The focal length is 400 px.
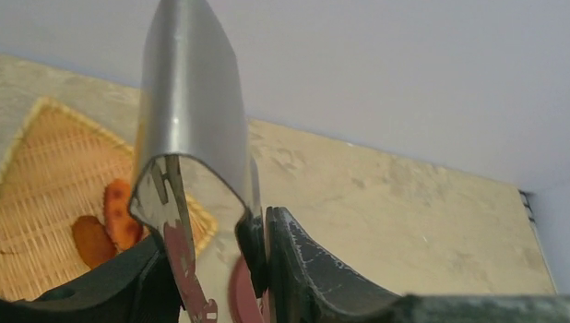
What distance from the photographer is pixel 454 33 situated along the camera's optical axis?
0.47 meters

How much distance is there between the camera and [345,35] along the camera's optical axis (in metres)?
0.47

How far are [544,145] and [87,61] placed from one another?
2.388 ft

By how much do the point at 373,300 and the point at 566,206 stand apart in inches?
36.26

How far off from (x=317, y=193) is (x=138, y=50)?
12.13 inches

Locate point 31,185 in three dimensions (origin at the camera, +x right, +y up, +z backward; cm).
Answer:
(-25.0, -2.4, -37.3)

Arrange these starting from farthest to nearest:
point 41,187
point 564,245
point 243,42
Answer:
1. point 564,245
2. point 243,42
3. point 41,187

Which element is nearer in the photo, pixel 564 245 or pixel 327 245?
pixel 327 245

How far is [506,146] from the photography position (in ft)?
2.29

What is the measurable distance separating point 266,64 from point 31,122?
271 millimetres

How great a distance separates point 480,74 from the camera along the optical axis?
53.9 centimetres

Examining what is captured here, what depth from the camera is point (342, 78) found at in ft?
1.74

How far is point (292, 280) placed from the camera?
0.302 feet

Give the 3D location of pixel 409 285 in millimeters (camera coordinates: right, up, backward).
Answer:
(174, -175, -584)

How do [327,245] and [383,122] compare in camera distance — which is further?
[383,122]

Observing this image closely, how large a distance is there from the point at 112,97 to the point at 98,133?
0.09 metres

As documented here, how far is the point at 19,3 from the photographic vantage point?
0.39 meters

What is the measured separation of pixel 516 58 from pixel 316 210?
31.9 cm

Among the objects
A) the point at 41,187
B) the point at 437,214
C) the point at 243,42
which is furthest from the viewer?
the point at 437,214

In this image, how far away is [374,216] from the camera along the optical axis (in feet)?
2.00

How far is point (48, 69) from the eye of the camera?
0.46m

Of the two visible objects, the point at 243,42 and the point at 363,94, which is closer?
the point at 243,42

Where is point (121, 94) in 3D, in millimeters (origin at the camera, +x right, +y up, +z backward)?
(-211, 86, -494)
